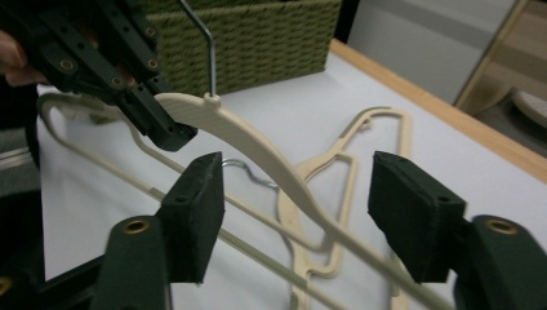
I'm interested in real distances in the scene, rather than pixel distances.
How far are the point at (484,120) and the point at (346,141) from each other? Answer: 63.9 inches.
Depth to the point at (377,20), please. Answer: 60.9 inches.
Assess if the point at (425,209) is at a larger distance from the camera than the point at (379,171). Write 1 for yes and 0 for no. Answer: 0
camera to the point at (383,277) distance pls Answer: 9.3 inches.
